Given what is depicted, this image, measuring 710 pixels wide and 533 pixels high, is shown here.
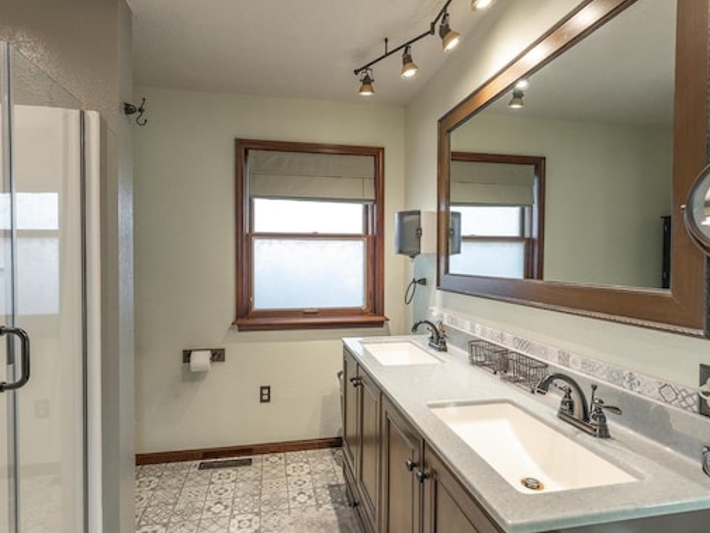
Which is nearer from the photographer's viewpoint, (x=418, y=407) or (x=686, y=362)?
(x=686, y=362)

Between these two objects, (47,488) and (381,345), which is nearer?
(47,488)

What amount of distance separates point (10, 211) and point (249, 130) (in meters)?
1.70

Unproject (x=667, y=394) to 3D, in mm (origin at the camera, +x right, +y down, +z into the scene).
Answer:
(847, 349, 1067)

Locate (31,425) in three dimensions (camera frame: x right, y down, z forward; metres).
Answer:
(-1.25, 0.61, 1.42)

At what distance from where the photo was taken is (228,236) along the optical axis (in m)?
2.74

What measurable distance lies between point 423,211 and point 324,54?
111 centimetres

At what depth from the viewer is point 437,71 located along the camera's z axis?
244 centimetres

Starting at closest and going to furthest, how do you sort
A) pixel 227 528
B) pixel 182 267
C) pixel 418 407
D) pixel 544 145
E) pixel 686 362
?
pixel 686 362 → pixel 418 407 → pixel 544 145 → pixel 227 528 → pixel 182 267

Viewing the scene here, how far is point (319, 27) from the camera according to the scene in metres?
1.99

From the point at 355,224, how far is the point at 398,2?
1.56 meters

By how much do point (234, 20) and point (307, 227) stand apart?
141 cm

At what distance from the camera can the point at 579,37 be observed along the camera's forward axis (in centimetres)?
135

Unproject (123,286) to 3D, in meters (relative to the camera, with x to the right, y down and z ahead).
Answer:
(-1.11, 0.10, 1.78)

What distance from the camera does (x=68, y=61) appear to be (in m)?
1.65

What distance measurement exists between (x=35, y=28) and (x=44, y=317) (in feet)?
4.16

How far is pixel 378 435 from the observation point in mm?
1617

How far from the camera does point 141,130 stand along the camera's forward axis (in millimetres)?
2577

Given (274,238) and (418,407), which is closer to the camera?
(418,407)

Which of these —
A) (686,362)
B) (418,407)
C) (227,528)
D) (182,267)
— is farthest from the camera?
(182,267)

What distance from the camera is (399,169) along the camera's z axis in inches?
120

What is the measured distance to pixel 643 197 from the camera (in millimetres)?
1175

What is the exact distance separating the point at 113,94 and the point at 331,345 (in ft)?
6.70
